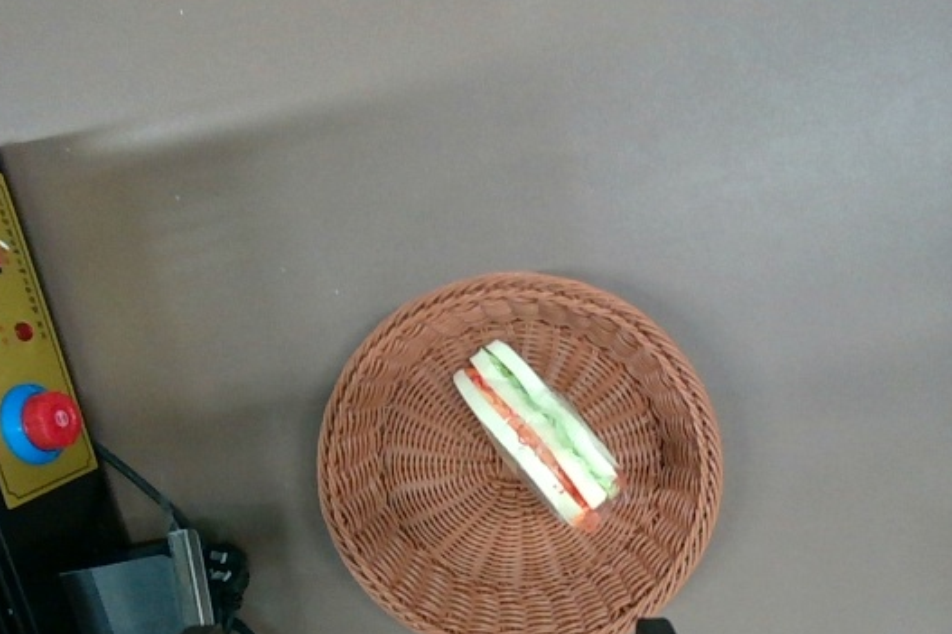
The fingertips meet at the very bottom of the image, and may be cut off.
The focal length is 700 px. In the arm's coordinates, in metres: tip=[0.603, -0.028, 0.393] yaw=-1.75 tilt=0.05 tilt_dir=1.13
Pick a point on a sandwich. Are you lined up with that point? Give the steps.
Sandwich: at (537, 434)
Where the gripper would land: (527, 398)
Error right in the image ≈ 0.007 m
Error up in the image ≈ -0.020 m
Image right, in the arm's axes = (cos(yaw), sin(yaw)) = (cos(-1.75), sin(-1.75)) = (-0.178, -0.984)
Image up, in the arm's axes = (-sin(yaw), cos(yaw)) = (0.984, -0.178)
Move = error right * image right + error up * image up = 0.007 * (-0.178, -0.984) + (-0.020) * (0.984, -0.178) = (-0.021, -0.003) m
Target = tip + move = (0.603, -0.028) + (-0.021, -0.003) = (0.582, -0.031) m
Length of the move = sqrt((-0.021)^2 + (-0.003)^2) = 0.021 m
Lined up (within 0.02 m)? 0.021 >= 0.02, so no
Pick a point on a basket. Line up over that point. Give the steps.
Basket: at (412, 495)
Where the gripper would land: (527, 398)
Error right in the image ≈ -0.095 m
Error up in the image ≈ -0.087 m
Image right, in the arm's axes = (cos(yaw), sin(yaw)) = (cos(-1.75), sin(-1.75)) = (-0.178, -0.984)
Image up, in the arm's axes = (-sin(yaw), cos(yaw)) = (0.984, -0.178)
Move = error right * image right + error up * image up = -0.095 * (-0.178, -0.984) + (-0.087) * (0.984, -0.178) = (-0.069, 0.109) m
Target = tip + move = (0.603, -0.028) + (-0.069, 0.109) = (0.534, 0.081) m
Length of the move = sqrt((-0.069)^2 + 0.109^2) = 0.129 m
Already lined up (within 0.02 m)? 0.129 >= 0.02, so no
